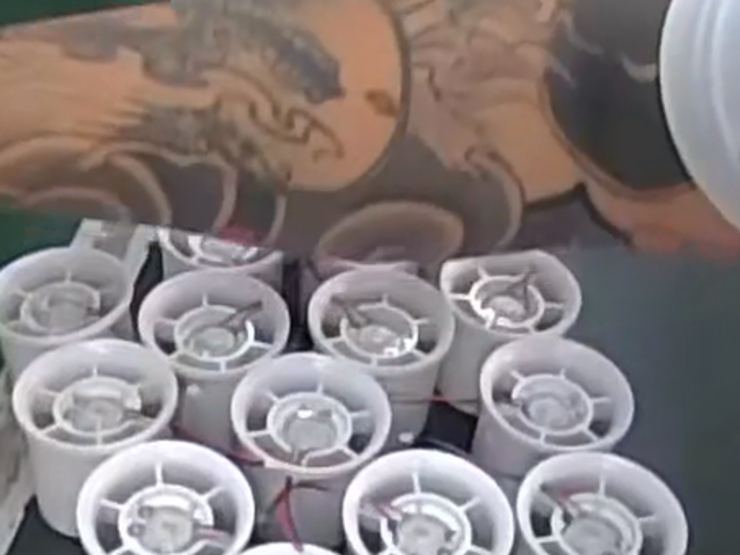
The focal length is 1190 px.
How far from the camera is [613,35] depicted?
35.6 centimetres

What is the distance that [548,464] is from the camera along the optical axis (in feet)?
1.364

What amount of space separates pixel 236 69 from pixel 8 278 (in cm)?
15.9

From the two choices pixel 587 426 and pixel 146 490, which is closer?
pixel 146 490

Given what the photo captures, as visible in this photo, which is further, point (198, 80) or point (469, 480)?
point (469, 480)

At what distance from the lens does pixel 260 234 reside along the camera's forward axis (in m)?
0.384

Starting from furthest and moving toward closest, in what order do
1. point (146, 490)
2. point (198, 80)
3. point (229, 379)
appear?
point (229, 379), point (146, 490), point (198, 80)

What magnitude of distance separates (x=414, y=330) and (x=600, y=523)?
108 millimetres

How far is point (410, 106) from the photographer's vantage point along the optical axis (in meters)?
0.356

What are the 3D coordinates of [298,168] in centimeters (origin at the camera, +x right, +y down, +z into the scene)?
(-2.2, -3.3, 36.3)

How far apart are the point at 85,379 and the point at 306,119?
0.141 m

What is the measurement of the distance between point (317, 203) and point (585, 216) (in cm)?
8.6

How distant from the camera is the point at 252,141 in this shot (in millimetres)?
358

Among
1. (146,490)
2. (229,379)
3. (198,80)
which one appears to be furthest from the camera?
(229,379)

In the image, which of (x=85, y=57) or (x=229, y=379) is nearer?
(x=85, y=57)

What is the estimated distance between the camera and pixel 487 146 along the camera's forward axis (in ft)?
1.192

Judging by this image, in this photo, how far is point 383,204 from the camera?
14.62 inches

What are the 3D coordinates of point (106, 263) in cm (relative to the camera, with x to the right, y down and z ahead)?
(-10.6, -0.6, 47.4)

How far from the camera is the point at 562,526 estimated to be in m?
0.409

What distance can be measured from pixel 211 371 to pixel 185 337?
1.06 inches

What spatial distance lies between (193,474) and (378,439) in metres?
0.069

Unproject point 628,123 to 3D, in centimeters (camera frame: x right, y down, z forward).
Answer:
(7.5, -4.5, 35.0)

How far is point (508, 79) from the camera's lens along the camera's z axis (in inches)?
14.07
